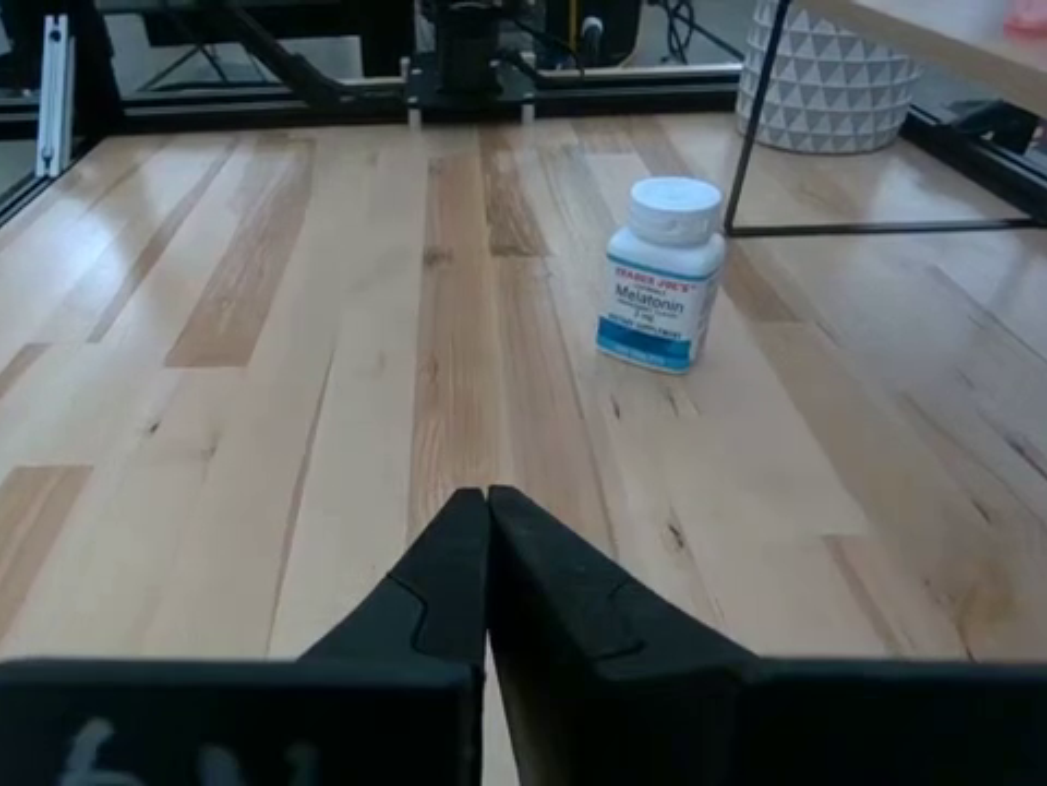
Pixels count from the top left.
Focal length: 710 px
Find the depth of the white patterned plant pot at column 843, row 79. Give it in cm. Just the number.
53.4
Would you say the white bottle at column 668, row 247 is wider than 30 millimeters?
Yes
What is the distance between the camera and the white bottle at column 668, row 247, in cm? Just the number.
31.2
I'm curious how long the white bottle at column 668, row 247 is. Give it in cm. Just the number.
8.9
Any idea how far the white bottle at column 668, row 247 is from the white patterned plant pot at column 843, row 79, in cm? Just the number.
35.3
